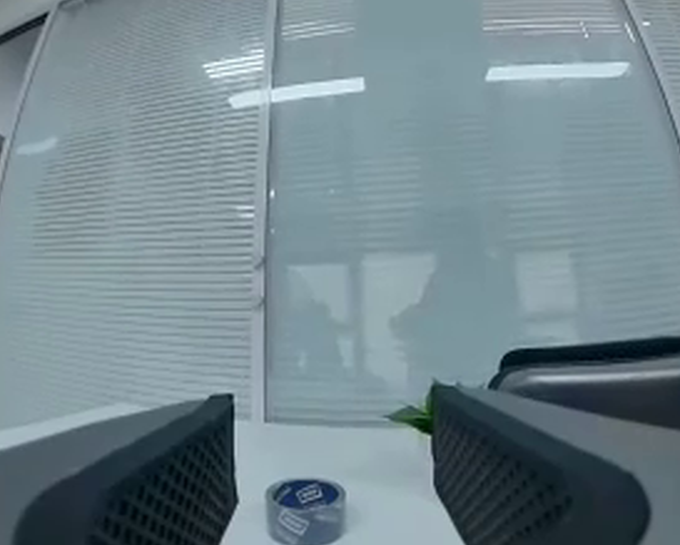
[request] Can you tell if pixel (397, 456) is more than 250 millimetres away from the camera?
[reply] Yes.
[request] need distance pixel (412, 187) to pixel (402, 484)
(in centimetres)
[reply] 57.9 centimetres.
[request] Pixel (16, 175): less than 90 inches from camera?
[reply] Yes.
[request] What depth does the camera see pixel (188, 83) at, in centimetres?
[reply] 95.1 centimetres.
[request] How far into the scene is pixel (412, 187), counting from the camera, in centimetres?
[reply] 81.6 centimetres.
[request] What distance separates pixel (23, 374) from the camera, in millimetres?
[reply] 939 millimetres.
